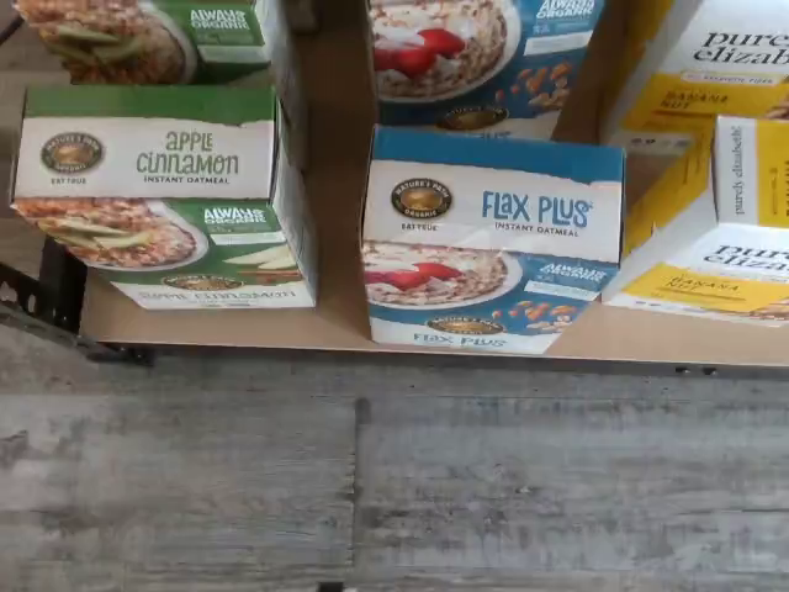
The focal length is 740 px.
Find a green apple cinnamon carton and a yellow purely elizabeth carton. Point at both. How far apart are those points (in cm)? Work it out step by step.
Green apple cinnamon carton: at (162, 199), depth ~ 35.4 cm
Yellow purely elizabeth carton: at (715, 222), depth ~ 35.9 cm
Difference in the image plane ~ 26.4 cm
Depth difference = 35.9 - 35.4 = 0.5 cm
Straight-line distance = sqrt(difference in the image plane**2 + depth difference**2) = sqrt(26.4**2 + 0.5**2) = 26.4 cm
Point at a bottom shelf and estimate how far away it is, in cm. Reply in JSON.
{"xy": [339, 259], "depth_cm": 55.5}
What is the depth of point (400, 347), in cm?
53.7
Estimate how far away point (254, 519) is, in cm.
59.5
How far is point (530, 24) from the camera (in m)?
0.404
